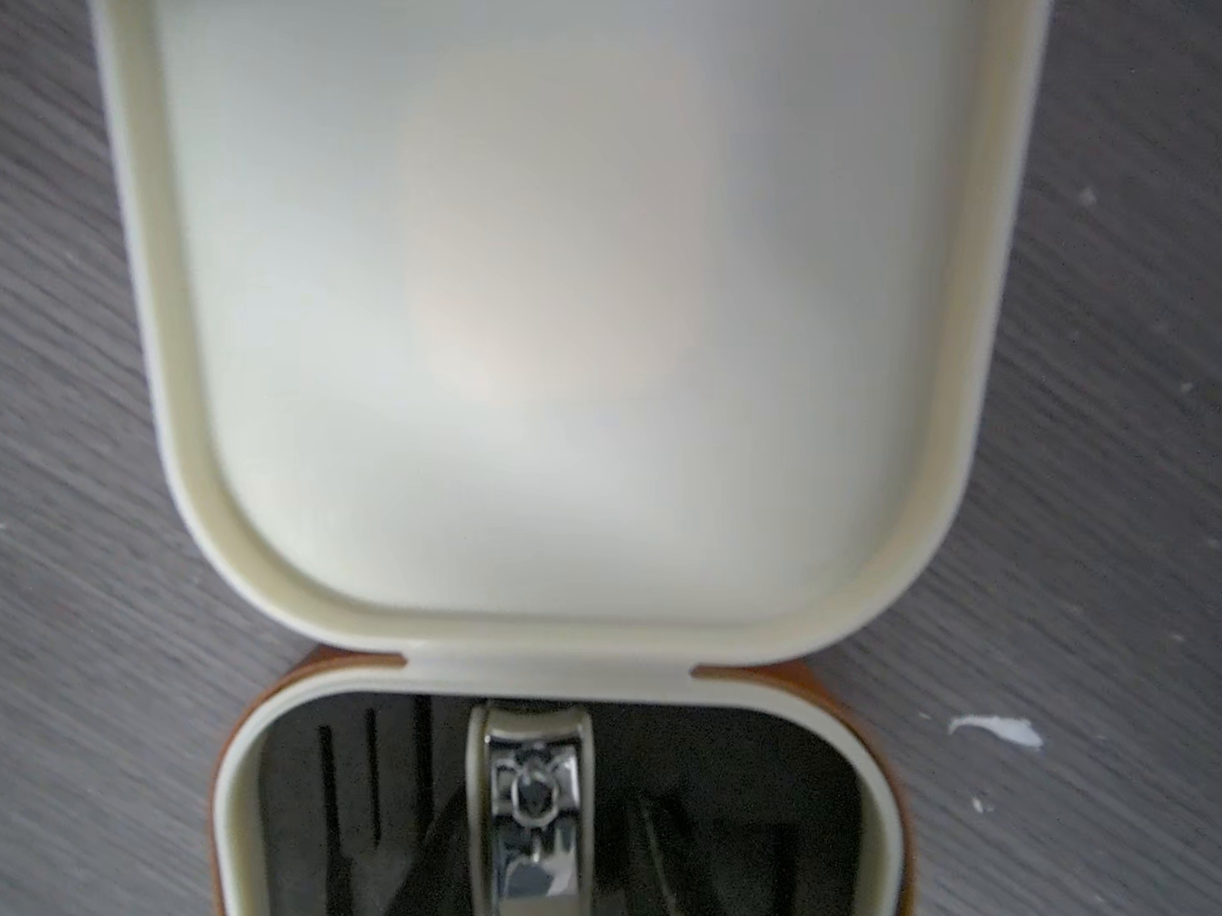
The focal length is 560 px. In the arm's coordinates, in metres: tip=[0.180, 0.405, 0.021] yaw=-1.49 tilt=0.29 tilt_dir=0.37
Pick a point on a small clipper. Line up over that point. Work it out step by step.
Small clipper: pixel (529, 752)
Where the gripper would land: (578, 822)
Error right in the image ≈ -0.006 m
Error up in the image ≈ 0.020 m
Image right, in the arm's axes = (cos(yaw), sin(yaw)) = (cos(-1.49), sin(-1.49)) = (0.081, -0.997)
Image up, in the arm's axes = (-sin(yaw), cos(yaw)) = (0.997, 0.081)
Move = error right · image right + error up · image up = -0.006 · (0.081, -0.997) + 0.020 · (0.997, 0.081) = (0.019, 0.008) m
Goal = tip + move = (0.180, 0.405) + (0.019, 0.008) = (0.199, 0.413) m
Distance to move = √(0.019² + 0.008²) = 0.021 m
Lined up before the move (within 0.02 m)? 0.021 ≥ 0.02, so no
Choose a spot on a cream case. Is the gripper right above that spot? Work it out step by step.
Cream case: pixel (568, 276)
Where the gripper would land: (578, 822)
Error right in the image ≈ -0.002 m
Error up in the image ≈ 0.080 m
Image right, in the arm's axes = (cos(yaw), sin(yaw)) = (cos(-1.49), sin(-1.49)) = (0.081, -0.997)
Image up, in the arm's axes = (-sin(yaw), cos(yaw)) = (0.997, 0.081)
Move = error right · image right + error up · image up = -0.002 · (0.081, -0.997) + 0.080 · (0.997, 0.081) = (0.080, 0.008) m
Goal = tip + move = (0.180, 0.405) + (0.080, 0.008) = (0.260, 0.413) m
Distance to move = √(0.080² + 0.008²) = 0.080 m
Lined up (within 0.02 m)? 0.080 ≥ 0.02, so no
